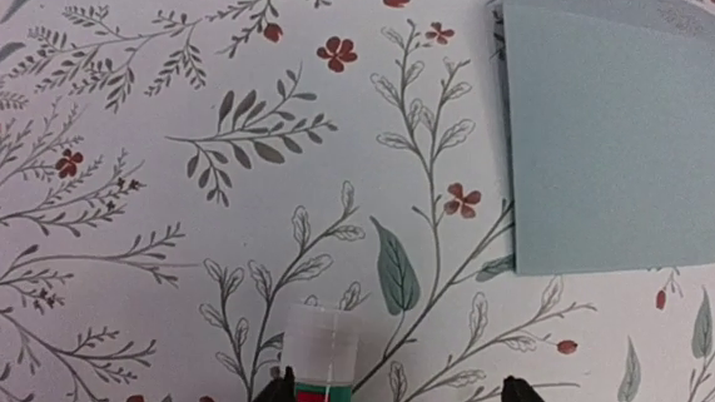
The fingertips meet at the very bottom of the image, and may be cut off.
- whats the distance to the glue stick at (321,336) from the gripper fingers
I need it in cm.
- Around 3.7 centimetres
